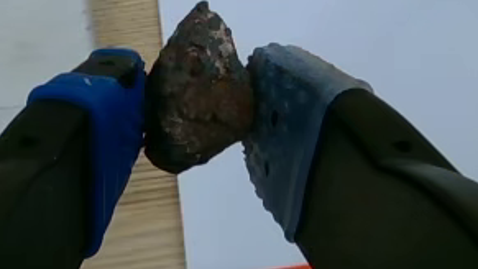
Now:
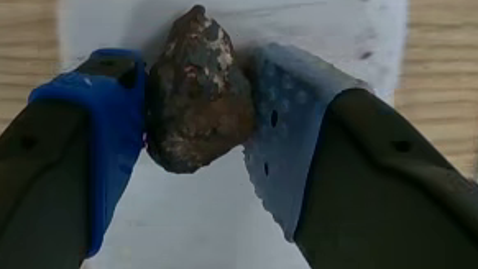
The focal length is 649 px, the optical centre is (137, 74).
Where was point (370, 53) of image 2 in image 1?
out of view
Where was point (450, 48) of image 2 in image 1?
out of view
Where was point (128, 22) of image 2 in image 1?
out of view
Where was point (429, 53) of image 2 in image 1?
out of view
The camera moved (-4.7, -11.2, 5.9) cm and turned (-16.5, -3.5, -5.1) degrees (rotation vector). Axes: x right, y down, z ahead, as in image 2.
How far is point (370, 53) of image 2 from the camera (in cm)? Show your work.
Same point in image 1: out of view, so can't triangulate
Depth by eye ≈ 11.0 cm
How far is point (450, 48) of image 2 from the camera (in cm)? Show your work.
Same point in image 1: out of view, so can't triangulate
Depth by eye ≈ 12.3 cm
